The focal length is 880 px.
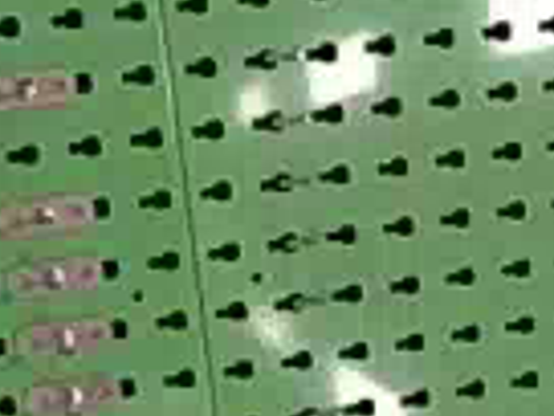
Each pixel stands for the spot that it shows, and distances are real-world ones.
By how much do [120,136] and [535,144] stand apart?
1.145 ft

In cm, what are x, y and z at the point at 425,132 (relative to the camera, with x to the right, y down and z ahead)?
(12.0, -6.1, 75.5)

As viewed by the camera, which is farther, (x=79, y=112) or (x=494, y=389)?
(x=494, y=389)

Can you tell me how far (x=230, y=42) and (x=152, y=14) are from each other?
0.065m

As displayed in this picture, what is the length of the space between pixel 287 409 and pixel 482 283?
7.83 inches

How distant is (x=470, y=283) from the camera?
774 millimetres

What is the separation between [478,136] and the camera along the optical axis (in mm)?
765

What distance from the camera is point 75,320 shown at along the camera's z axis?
702 millimetres

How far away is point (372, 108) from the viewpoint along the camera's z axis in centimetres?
75.9

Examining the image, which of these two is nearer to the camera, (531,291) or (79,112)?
(79,112)

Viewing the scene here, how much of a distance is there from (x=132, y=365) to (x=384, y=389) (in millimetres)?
217

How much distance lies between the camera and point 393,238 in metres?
0.754

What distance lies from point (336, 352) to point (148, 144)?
0.769 ft

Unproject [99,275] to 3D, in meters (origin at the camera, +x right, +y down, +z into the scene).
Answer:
(-0.144, 0.055, 0.703)

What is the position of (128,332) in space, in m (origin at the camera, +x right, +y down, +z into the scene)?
(-0.123, 0.102, 0.711)

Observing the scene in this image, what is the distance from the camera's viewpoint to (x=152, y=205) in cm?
72.8

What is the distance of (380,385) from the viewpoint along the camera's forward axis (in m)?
0.759

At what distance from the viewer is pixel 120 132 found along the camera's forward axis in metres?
0.702

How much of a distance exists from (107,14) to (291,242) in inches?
9.35

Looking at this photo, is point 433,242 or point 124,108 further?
point 433,242

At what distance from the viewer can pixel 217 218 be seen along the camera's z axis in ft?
2.368
